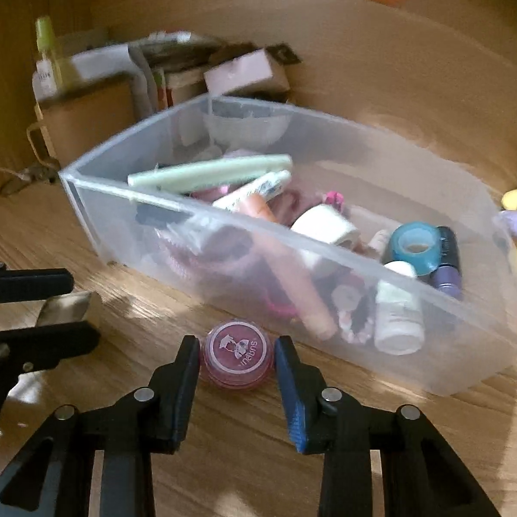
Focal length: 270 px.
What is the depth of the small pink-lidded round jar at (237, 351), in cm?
12.5
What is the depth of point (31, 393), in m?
0.117
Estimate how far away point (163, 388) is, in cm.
8.3
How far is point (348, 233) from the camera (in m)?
0.127
